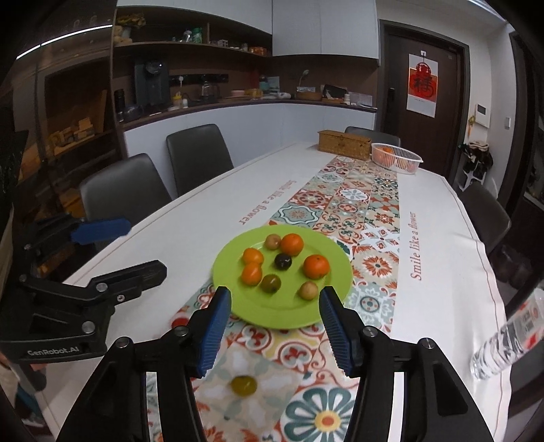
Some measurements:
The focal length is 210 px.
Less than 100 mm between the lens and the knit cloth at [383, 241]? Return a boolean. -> Not found.
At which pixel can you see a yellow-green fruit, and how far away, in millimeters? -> [243, 385], 176 mm
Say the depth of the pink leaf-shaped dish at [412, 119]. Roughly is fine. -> Not in this picture.
